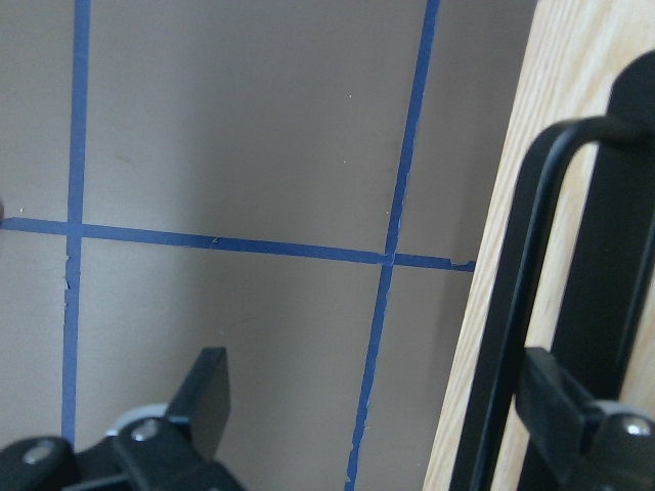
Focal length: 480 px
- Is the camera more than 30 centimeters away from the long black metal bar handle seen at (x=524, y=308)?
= no
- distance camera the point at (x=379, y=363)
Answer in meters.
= 0.407
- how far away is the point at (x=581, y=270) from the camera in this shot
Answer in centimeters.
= 14.9
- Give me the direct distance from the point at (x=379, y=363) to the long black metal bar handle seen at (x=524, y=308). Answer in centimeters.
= 28.8
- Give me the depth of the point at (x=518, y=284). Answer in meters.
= 0.131
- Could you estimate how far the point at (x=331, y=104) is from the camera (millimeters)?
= 353
